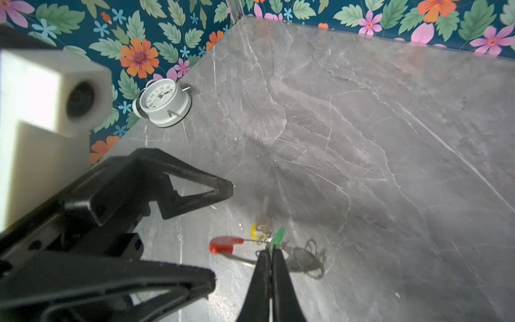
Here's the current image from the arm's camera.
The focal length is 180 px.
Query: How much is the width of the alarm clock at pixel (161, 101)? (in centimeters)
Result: Around 12.3 cm across.
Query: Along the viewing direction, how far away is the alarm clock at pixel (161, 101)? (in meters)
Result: Its depth is about 0.447 m.
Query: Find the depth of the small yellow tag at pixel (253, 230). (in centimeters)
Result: Looks like 29.8 cm.
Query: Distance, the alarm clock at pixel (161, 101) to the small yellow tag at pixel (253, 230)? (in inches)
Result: Estimated: 14.6 in.
